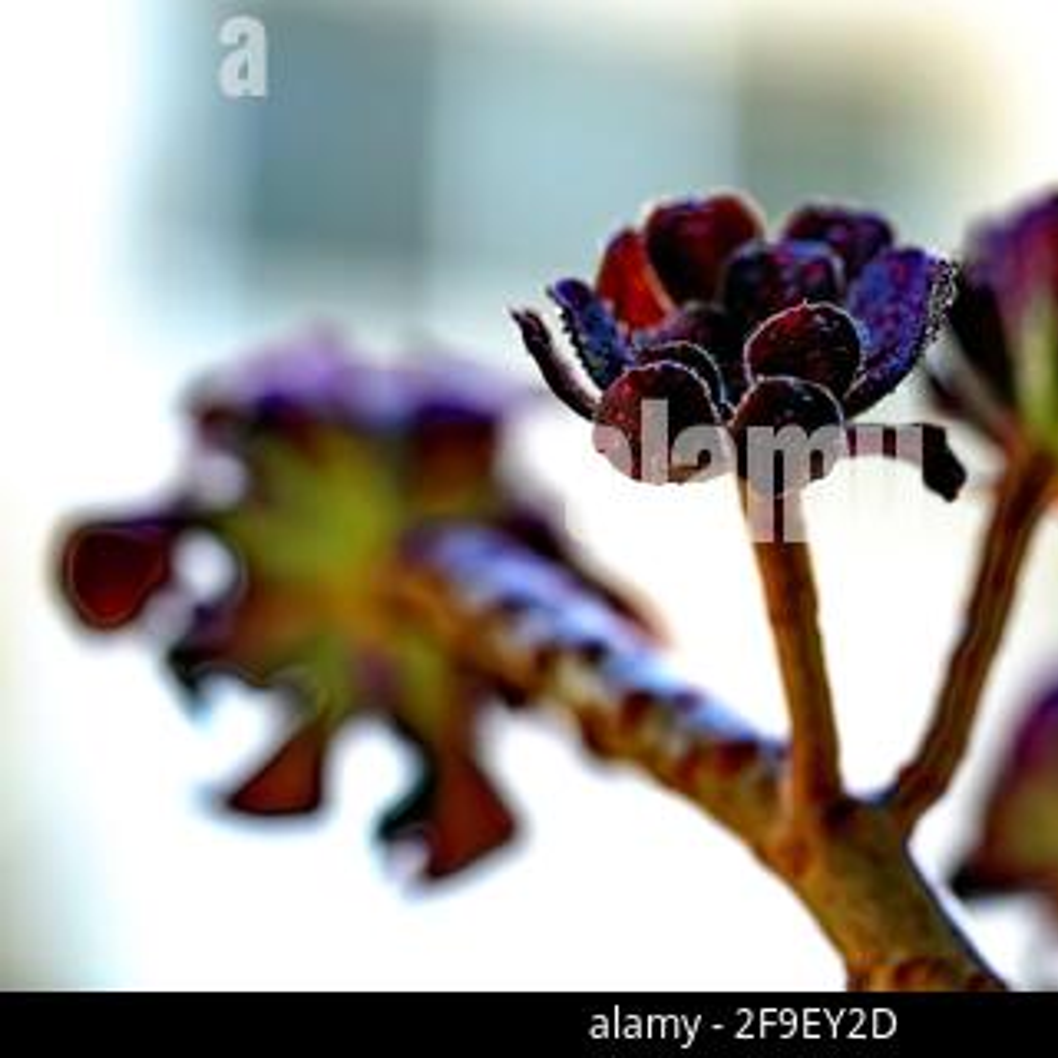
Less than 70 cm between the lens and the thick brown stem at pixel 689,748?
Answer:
yes
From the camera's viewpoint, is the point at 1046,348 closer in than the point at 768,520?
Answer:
no
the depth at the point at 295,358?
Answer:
71.4 cm
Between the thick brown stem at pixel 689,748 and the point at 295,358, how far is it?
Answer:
20.9 cm
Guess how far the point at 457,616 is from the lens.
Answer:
65.6 cm
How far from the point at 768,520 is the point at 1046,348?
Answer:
9.7 cm
